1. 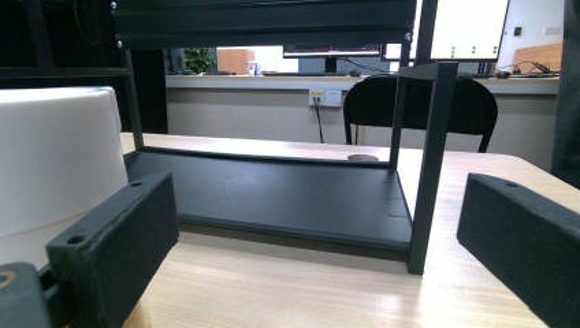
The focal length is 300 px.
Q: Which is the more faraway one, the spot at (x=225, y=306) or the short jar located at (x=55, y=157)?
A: The spot at (x=225, y=306)
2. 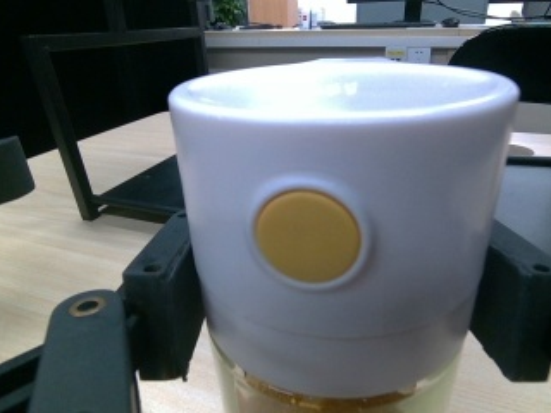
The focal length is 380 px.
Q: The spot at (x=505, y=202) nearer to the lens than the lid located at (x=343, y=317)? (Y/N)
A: N
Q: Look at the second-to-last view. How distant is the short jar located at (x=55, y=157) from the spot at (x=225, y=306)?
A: 5.2 inches
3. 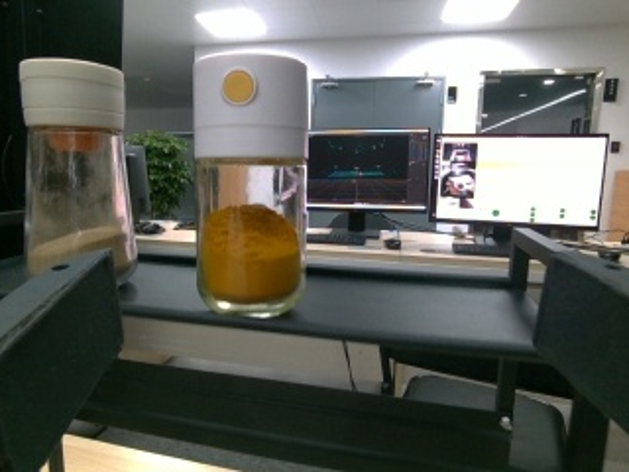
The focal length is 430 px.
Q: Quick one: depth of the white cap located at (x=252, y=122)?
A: 8.4 inches
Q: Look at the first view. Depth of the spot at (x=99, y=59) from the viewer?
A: 56.0 inches
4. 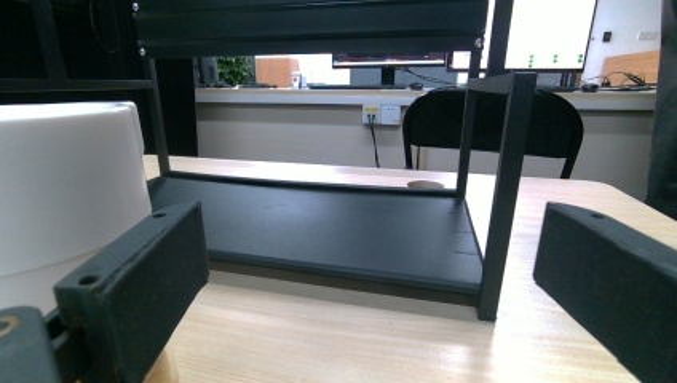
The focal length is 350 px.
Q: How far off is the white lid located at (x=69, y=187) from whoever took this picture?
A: 2.9 inches
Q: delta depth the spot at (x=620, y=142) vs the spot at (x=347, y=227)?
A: 41.6 inches
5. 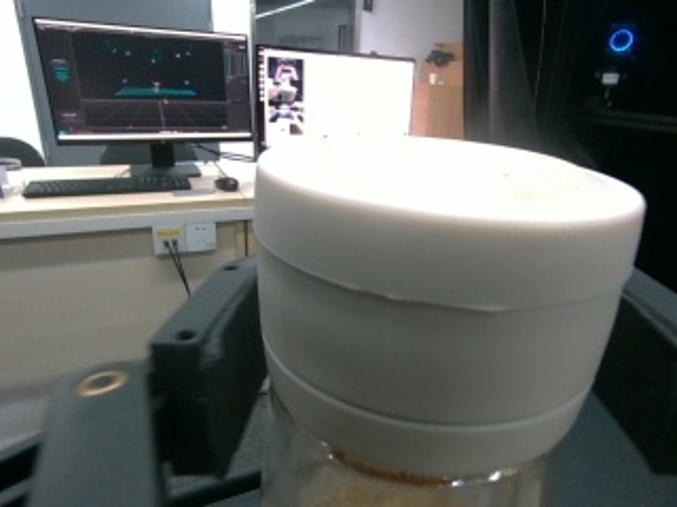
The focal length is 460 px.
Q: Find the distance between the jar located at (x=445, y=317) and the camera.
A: 2.2 inches
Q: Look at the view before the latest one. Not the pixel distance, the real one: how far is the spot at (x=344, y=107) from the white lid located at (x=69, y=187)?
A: 63.6 inches
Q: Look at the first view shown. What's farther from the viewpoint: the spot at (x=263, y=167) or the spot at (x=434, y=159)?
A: The spot at (x=263, y=167)
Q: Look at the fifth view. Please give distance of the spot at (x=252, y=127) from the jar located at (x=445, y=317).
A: 68.1 inches
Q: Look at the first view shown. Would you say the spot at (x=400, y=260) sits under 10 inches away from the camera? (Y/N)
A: Y
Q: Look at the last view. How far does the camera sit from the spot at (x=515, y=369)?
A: 2.3 inches
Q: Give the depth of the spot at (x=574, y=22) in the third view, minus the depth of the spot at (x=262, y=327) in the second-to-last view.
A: 123.5 inches
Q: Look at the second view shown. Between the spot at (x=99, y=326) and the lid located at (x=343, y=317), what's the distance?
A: 1.7 inches
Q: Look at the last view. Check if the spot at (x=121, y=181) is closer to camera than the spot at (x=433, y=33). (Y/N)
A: Y
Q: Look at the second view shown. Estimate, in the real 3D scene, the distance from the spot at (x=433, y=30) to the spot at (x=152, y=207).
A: 57.3 inches
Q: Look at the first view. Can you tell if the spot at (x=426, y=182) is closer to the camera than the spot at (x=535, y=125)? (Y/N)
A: Y
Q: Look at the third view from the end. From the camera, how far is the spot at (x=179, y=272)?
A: 12.8 inches
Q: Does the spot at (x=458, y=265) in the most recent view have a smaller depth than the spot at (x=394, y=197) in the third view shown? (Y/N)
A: Y
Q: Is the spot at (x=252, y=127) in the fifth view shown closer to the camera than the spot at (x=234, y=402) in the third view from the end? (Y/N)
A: N
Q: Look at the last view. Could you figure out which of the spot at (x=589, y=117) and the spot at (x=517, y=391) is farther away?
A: The spot at (x=589, y=117)
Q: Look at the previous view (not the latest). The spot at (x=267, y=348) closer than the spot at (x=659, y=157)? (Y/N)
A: Y
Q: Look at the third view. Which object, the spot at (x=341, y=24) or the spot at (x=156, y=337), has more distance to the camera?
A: The spot at (x=341, y=24)
